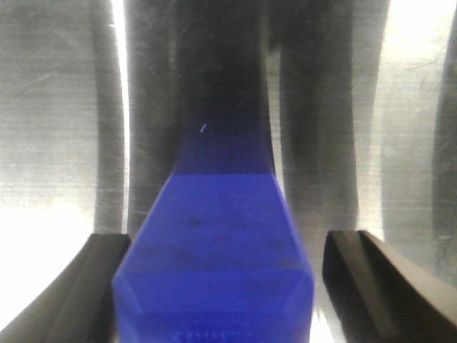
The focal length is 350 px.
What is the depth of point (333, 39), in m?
0.13
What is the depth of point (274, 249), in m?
0.09
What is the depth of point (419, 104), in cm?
13.5
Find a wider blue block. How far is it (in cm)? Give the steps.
Position in the image: (215, 269)
Endpoints: (125, 258), (305, 258)
Apparent size = 305 - 125 = 180 px
True size ~ 4.2 cm
Depth = focal length * true size / apparent size = 350 * 4.2 / 180 = 8.2 cm
